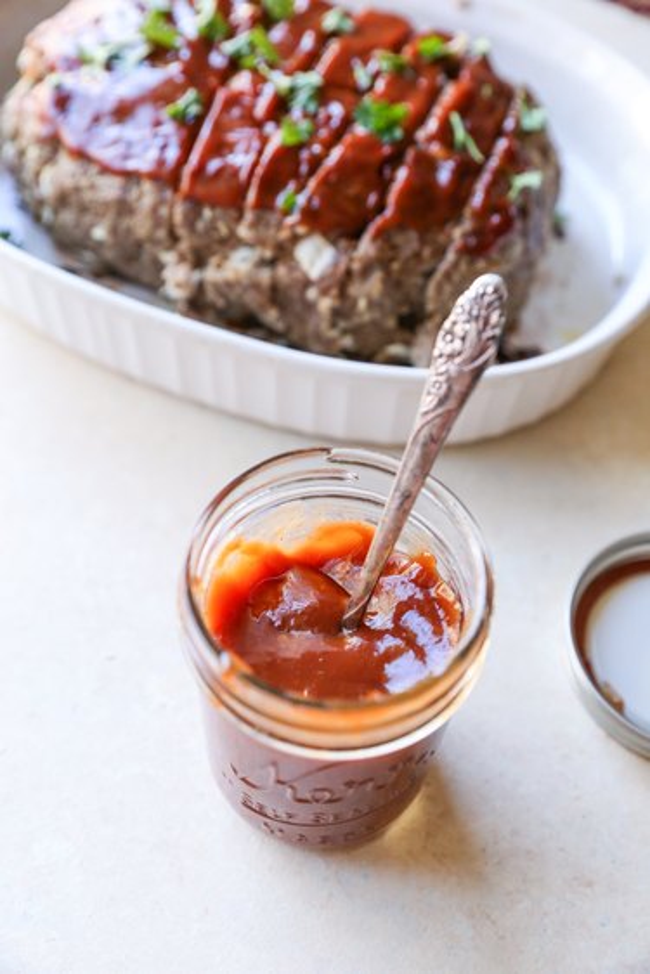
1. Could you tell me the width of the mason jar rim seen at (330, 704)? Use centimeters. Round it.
~7 cm
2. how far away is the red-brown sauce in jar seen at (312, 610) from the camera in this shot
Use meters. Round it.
~0.41 m
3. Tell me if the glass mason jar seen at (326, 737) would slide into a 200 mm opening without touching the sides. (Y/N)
Y
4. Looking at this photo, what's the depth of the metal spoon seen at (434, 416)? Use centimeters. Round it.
~38 cm
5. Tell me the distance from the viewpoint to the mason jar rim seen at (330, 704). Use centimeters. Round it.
~36 cm
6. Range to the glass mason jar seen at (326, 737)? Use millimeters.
~372 mm
